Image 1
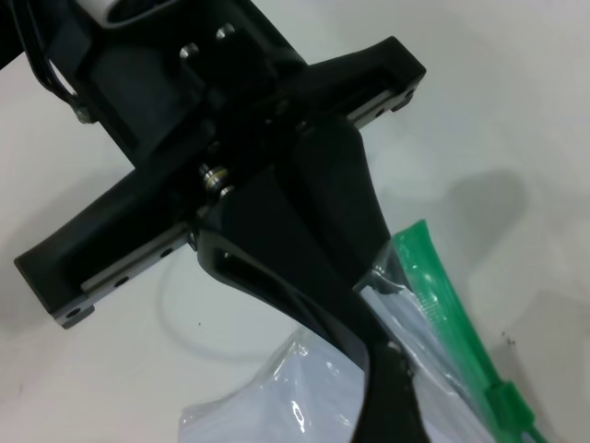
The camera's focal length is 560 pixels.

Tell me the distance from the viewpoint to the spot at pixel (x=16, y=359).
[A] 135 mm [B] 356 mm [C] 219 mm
B
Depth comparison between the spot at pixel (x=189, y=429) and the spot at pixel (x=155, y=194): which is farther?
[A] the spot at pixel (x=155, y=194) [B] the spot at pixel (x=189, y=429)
B
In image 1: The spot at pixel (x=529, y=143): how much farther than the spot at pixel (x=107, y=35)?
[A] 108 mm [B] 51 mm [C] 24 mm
A
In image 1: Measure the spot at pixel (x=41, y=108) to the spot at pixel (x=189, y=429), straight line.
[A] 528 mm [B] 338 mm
B
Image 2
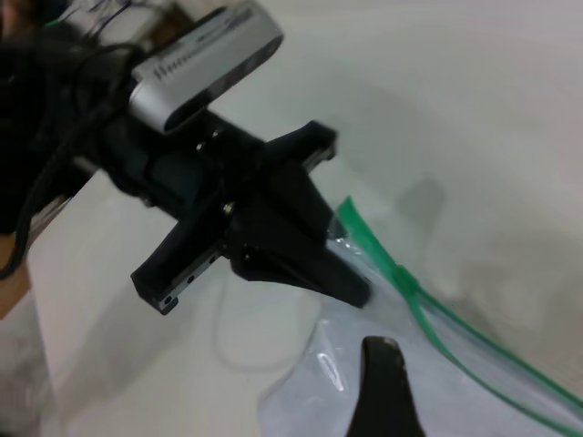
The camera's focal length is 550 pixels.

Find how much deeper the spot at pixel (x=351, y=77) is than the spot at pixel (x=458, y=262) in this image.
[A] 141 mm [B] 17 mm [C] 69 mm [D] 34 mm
A
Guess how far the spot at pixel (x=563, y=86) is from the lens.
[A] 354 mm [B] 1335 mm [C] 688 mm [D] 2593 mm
A
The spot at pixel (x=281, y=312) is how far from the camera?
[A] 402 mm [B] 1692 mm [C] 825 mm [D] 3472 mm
A
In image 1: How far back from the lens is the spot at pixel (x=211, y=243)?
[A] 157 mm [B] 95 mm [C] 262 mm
A
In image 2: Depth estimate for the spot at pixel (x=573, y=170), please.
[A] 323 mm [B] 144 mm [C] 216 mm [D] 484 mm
A
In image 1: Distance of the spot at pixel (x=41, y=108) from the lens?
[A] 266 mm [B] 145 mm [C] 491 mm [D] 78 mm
C
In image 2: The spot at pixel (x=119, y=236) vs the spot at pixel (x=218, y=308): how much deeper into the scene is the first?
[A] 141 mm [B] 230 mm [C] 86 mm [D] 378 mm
A
